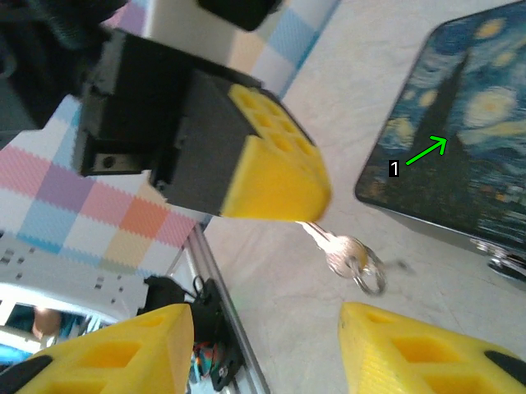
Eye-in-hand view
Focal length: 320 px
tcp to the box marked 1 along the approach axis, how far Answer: 166mm.
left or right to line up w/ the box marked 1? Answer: Right.
